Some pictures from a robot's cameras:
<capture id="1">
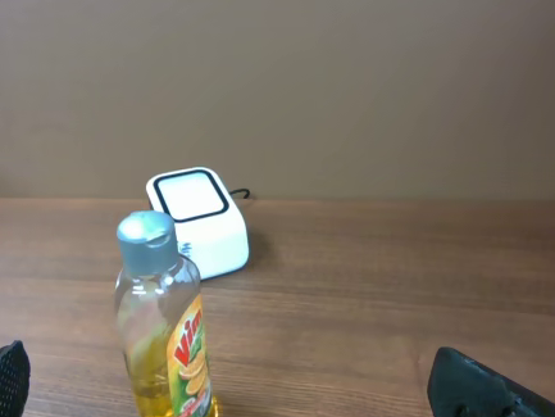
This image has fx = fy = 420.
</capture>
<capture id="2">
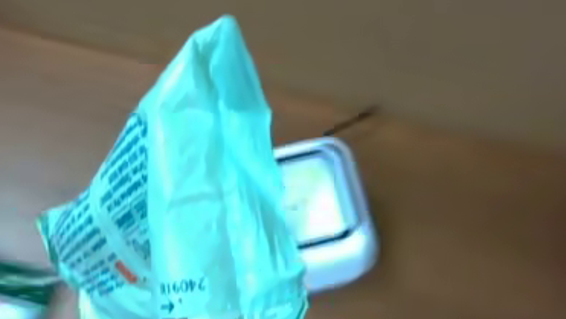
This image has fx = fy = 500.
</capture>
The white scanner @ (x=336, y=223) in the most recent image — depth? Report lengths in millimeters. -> 438 millimeters.
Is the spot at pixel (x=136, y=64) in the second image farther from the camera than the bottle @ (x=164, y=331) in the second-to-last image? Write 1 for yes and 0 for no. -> 1
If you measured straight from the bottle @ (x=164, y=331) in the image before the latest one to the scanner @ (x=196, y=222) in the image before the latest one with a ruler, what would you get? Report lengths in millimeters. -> 225 millimeters.
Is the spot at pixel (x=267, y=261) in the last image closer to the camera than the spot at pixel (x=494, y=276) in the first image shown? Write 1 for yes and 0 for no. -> 1
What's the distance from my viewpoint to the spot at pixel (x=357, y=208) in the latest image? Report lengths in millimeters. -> 445 millimeters.
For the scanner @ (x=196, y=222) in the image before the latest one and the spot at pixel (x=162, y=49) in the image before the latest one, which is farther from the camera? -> The spot at pixel (x=162, y=49) in the image before the latest one.
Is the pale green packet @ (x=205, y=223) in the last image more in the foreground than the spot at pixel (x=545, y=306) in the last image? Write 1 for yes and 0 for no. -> 1
